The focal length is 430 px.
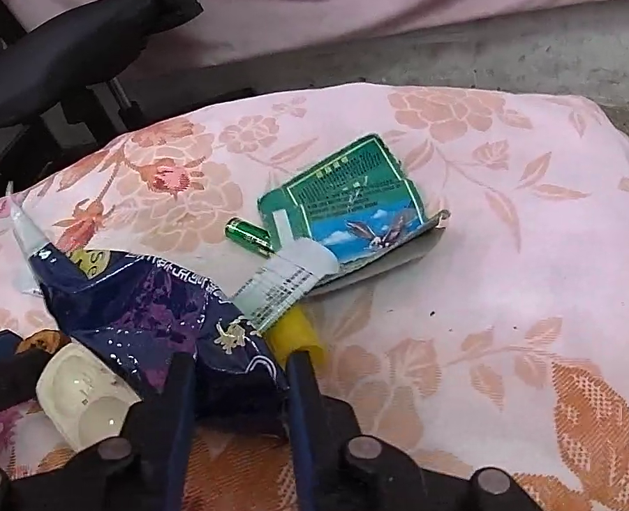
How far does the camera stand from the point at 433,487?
74 mm

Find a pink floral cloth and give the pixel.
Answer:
(525, 249)

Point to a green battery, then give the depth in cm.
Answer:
(248, 234), 18.6 cm

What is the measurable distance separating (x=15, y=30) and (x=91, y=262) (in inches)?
39.40

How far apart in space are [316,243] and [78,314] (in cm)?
9.2

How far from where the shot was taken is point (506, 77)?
949mm

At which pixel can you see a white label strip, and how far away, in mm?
[279,277], 147 mm

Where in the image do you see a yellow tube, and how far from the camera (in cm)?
(294, 335), 13.6 cm

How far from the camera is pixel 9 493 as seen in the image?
5.5 cm

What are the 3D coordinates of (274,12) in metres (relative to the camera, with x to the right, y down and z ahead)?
(-0.068, -0.543, 0.846)

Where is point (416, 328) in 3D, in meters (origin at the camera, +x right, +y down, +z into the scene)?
(0.036, 0.025, 0.144)

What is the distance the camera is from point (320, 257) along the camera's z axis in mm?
151

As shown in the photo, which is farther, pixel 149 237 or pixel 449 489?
pixel 149 237

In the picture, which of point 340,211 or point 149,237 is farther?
point 149,237

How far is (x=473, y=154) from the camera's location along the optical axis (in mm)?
192

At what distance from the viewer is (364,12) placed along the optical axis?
0.820 metres

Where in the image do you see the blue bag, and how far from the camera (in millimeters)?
(160, 310), 131 millimeters

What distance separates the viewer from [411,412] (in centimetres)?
12.1

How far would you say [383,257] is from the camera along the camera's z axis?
0.158 m

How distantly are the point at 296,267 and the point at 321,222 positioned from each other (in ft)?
0.108

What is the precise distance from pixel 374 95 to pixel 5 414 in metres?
0.244

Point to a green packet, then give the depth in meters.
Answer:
(341,200), 0.182 meters

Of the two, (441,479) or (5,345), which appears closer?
(441,479)
